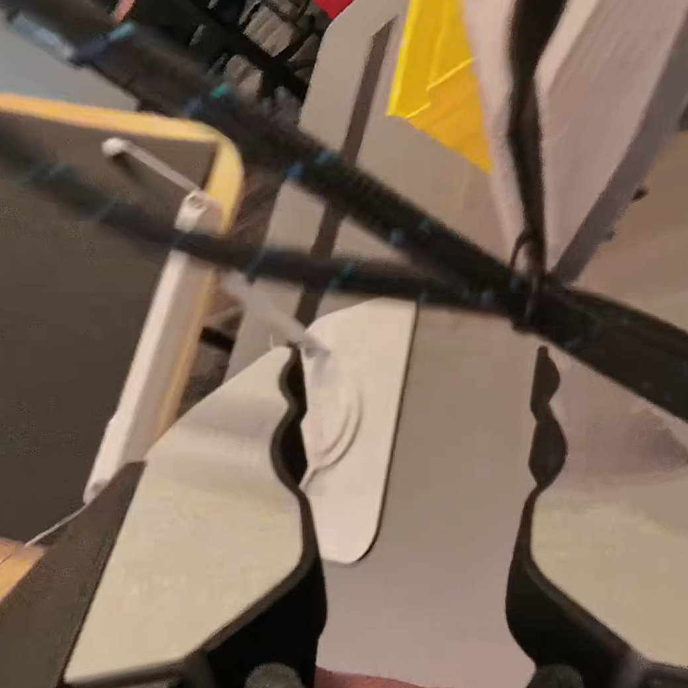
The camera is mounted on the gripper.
Depth to the spot at (280, 556), please.
7.3 cm.
Which one is closer to the lens, the spot at (388, 213) or the spot at (381, 299), in this image?
The spot at (388, 213).
What's farther from the viewpoint: the spot at (265, 540) or the spot at (473, 485)?
The spot at (473, 485).
Depth ordering question: the spot at (391, 416) in front of the spot at (596, 89) relative to the camera? Write 1 for yes and 0 for no.
0
What is the Euclidean distance between the spot at (388, 213) and the spot at (473, 485)?
29.0 cm.
